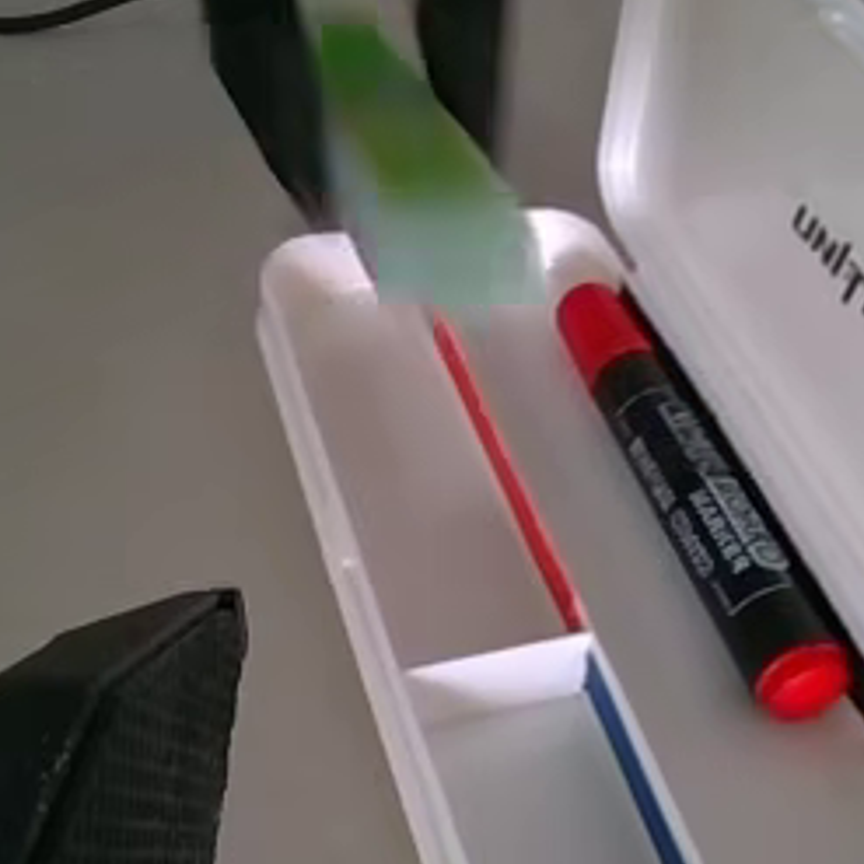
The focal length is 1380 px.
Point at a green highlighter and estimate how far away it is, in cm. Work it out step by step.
Pixel: (442, 229)
Opposite edges: (336, 208), (470, 141)
Size in the image = sqrt((470 - 336)^2 + (208 - 141)^2) = 150 px
Real size ≈ 2.6 cm
Distance from the camera = focal length * real size / size in the image = 1380 * 2.6 / 150 = 23.9 cm
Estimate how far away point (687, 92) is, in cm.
30.5
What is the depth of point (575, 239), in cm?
34.6
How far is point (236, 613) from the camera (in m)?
0.103
